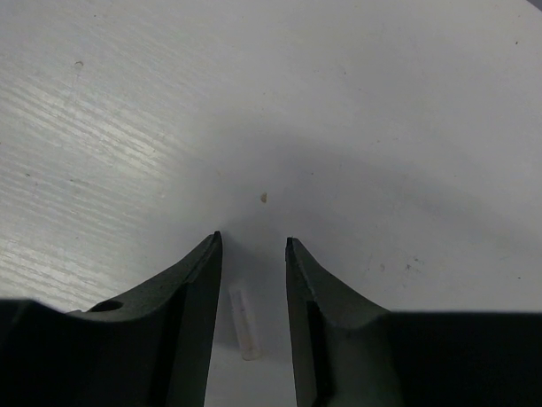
Give the depth of the small pale pen cap @ (x=242, y=321) relative to the camera. Give it in m. Number only.
=> 0.157
How far does point (x=397, y=138) lie from the point of view of this shot? Give it in m. Number only.
=> 0.164
What distance separates point (x=256, y=85) from the camera? Give it in m. Number only.
=> 0.149
Estimate how far from the lens point (x=136, y=43) is. Give it in m. Number only.
=> 0.139
From where the camera is, is point (x=466, y=273) the more distant one compared to point (x=181, y=155)?
=> Yes.
